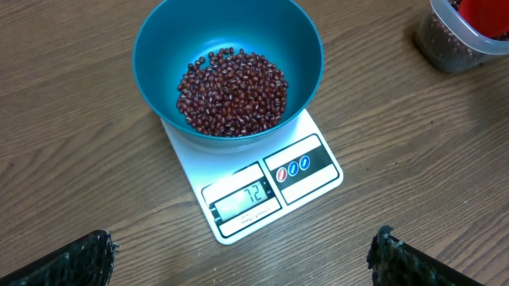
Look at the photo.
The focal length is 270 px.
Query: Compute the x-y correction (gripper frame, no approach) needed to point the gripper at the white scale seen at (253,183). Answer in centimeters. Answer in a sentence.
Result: To line the gripper up with the white scale seen at (253,183) in its own frame, it should move 0.9 cm to the right and 8.5 cm down.
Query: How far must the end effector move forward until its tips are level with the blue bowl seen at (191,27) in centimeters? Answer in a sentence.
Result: Projected onto the approach axis, the distance from the fingertips to the blue bowl comes to 24.8 cm.
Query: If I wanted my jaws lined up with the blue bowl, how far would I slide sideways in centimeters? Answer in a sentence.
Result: Laterally, the blue bowl lies away from the gripper tips by 5.8 cm to the left.
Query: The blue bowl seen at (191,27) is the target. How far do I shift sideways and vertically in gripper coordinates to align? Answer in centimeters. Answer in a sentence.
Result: The in-plane displacement from the gripper axis to the blue bowl seen at (191,27) amounts to 5.8 cm to the left and 6.3 cm up.
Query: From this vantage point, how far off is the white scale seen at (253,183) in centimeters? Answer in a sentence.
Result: The camera sees the white scale at a depth of 28.6 cm.
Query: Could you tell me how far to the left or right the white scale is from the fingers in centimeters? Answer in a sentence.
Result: The left/right gap between the gripper fingers and the white scale measures 0.9 cm to the right.
